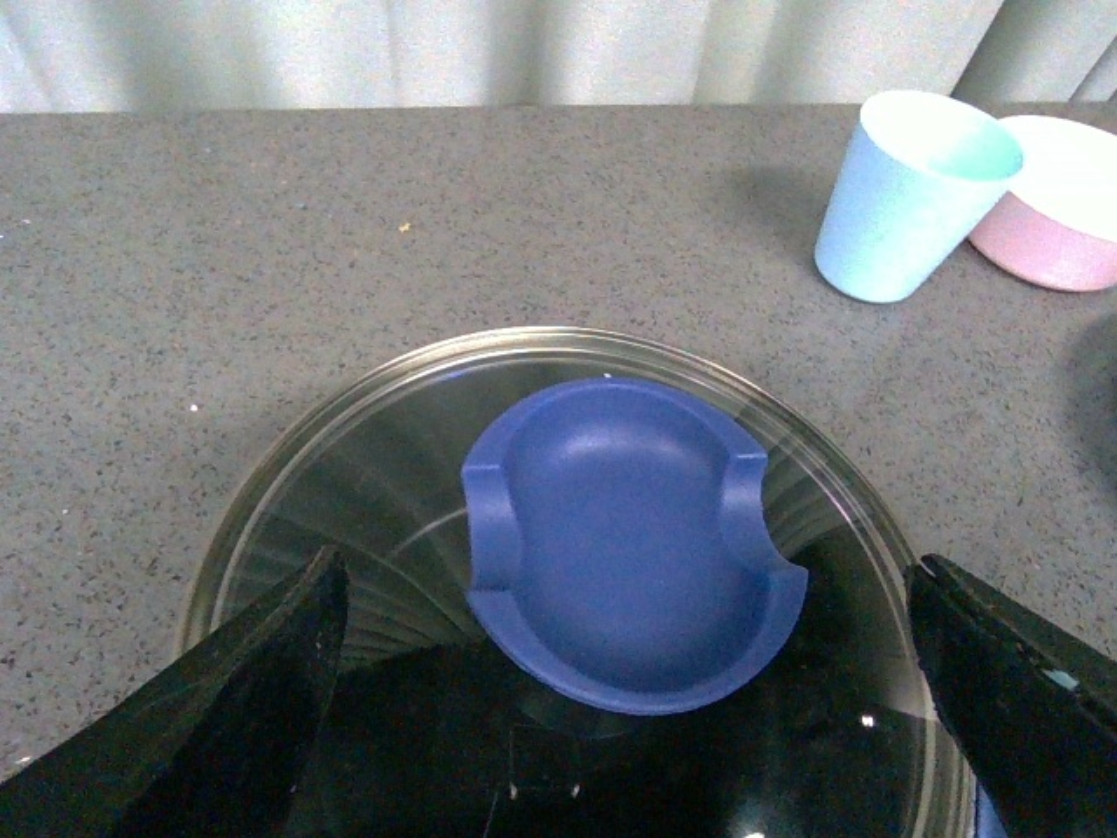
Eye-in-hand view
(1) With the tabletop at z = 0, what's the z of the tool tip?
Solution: Around 0.139 m
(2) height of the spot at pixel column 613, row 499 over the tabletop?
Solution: Around 0.125 m
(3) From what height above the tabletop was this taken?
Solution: Around 0.232 m
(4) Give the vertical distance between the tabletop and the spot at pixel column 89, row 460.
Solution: Around 0.000 m
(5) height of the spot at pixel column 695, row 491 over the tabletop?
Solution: Around 0.126 m
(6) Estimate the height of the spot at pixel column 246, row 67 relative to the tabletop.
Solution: Around 0.018 m
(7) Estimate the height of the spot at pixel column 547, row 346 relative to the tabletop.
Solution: Around 0.089 m
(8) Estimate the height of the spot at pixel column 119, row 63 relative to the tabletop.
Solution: Around 0.024 m
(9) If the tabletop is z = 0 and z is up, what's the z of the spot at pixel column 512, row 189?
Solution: Around 0.000 m
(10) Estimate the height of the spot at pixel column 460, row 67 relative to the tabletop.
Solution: Around 0.024 m
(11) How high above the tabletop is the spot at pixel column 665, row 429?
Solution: Around 0.128 m
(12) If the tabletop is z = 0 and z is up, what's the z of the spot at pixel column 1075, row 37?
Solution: Around 0.046 m
